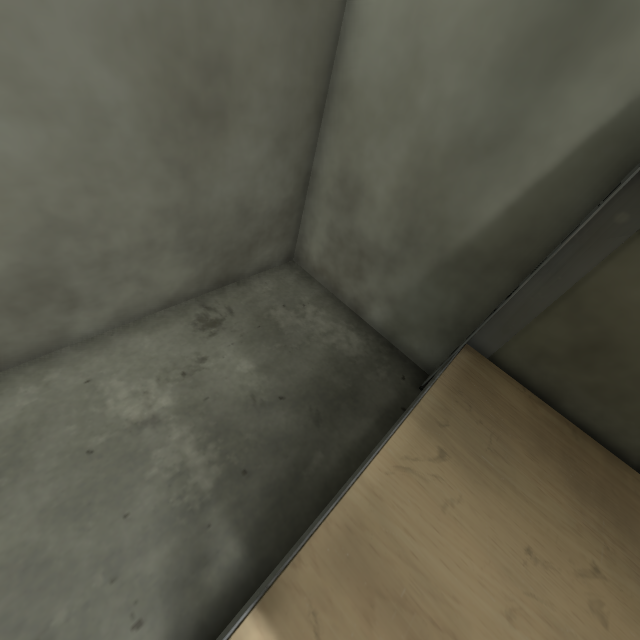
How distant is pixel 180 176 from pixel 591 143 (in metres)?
0.408

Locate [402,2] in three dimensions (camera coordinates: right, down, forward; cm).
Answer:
(8.7, -33.4, 29.8)

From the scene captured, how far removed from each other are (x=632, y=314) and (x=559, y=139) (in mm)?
182

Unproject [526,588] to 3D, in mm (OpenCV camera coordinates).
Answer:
(162, 211, 223)

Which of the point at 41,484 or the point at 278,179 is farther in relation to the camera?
the point at 278,179

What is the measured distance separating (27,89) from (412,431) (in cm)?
43.0

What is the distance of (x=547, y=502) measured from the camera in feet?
0.898

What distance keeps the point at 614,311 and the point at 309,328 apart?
1.222ft

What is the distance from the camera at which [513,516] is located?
257mm

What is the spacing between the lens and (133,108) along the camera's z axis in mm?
260

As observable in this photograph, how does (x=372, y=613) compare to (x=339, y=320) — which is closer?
(x=372, y=613)

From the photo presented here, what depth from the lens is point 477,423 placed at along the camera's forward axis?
1.035 ft

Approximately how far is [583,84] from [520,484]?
36.3 cm

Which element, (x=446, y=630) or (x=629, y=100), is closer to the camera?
(x=446, y=630)

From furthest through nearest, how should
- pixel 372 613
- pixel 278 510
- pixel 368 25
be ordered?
pixel 368 25 > pixel 278 510 > pixel 372 613

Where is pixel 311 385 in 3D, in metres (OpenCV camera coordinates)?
(-0.012, 0.095, 0.412)

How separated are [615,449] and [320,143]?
0.559 metres

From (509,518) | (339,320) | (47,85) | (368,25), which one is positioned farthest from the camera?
(339,320)

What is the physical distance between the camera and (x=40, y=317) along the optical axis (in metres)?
0.319

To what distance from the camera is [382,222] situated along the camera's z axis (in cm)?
42.0

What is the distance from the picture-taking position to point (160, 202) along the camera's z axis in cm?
33.1

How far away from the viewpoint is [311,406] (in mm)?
390

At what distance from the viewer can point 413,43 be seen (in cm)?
30.6
